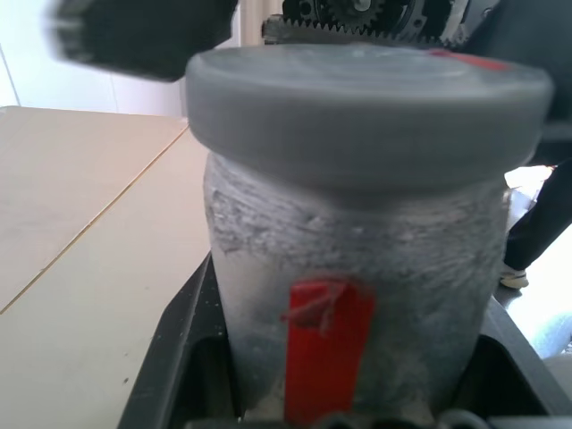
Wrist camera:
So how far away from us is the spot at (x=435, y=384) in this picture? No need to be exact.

about 6cm

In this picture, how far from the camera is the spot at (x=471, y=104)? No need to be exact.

about 5cm

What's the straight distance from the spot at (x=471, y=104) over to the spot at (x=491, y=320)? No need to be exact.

about 4cm

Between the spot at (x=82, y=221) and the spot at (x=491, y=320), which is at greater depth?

the spot at (x=82, y=221)

